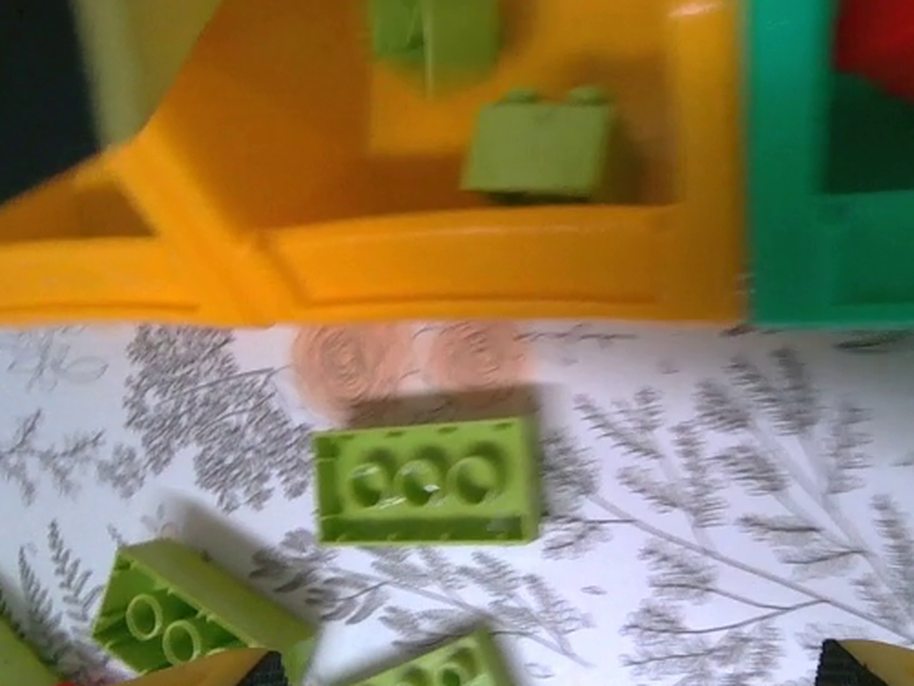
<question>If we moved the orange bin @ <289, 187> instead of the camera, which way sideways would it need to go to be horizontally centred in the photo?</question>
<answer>right</answer>
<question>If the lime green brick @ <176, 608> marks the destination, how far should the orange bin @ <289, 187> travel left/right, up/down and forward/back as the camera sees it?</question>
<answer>left: 4.7 cm / down: 11.5 cm / forward: 3.7 cm</answer>
